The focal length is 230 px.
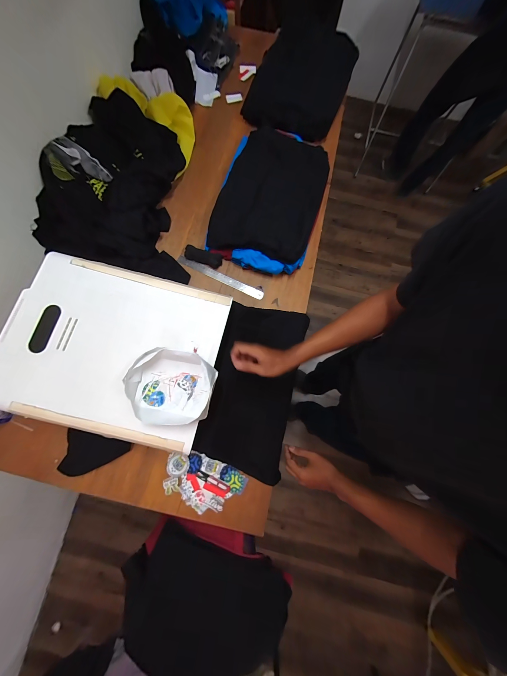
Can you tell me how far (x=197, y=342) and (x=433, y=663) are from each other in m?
2.151

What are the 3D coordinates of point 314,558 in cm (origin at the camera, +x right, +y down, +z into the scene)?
(34.1, 124.1, 126.6)

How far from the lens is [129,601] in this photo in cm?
70.3

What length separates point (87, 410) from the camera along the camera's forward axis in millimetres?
520

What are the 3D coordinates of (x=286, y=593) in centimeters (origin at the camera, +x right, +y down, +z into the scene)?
(12.8, 99.6, 87.7)

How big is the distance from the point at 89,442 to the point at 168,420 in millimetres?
313

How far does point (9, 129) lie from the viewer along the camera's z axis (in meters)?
0.694

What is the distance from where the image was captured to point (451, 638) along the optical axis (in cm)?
116.1

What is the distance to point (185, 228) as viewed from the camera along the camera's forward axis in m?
0.819

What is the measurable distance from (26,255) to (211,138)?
0.879m

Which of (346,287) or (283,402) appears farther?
(346,287)

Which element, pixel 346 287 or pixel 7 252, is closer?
pixel 7 252

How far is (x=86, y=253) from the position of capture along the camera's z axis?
2.265ft

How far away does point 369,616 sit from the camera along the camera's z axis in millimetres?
1233

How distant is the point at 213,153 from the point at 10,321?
913 mm

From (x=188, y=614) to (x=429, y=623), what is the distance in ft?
4.600

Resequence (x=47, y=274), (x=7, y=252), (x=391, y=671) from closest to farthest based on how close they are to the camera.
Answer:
(x=47, y=274)
(x=7, y=252)
(x=391, y=671)

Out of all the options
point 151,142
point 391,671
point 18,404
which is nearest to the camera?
point 18,404

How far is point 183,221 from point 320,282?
111.3 centimetres

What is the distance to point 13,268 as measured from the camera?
2.926 ft

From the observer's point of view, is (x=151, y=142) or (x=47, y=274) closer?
(x=47, y=274)

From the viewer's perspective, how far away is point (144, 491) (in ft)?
2.044

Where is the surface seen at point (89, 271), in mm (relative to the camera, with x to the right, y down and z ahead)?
(-424, -173, 583)
